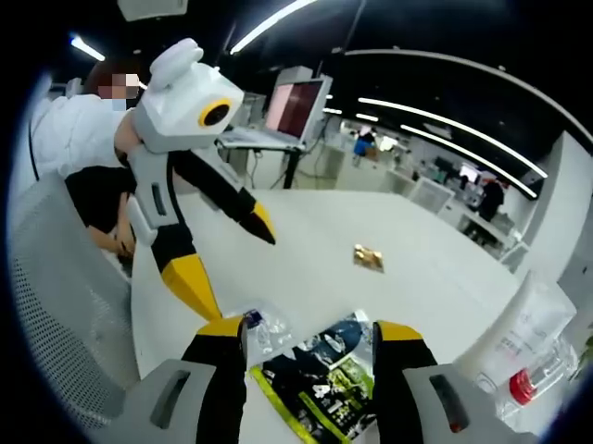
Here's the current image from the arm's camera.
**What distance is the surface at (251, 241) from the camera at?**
~32.5 cm

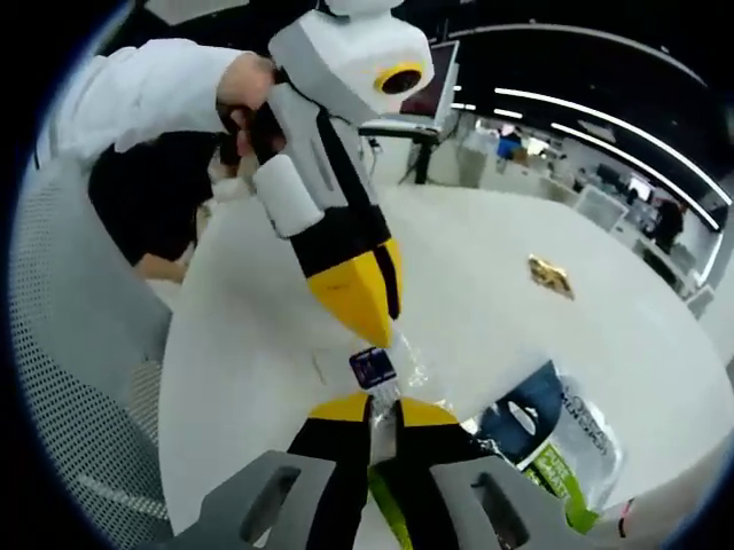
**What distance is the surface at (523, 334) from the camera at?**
~17.3 cm

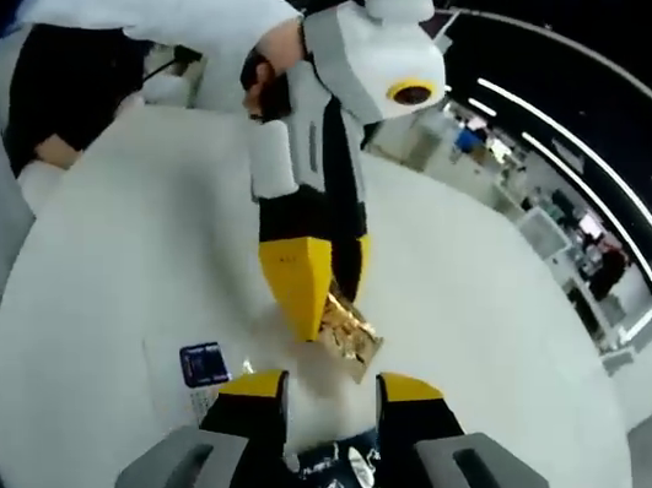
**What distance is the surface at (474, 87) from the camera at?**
~345.1 cm

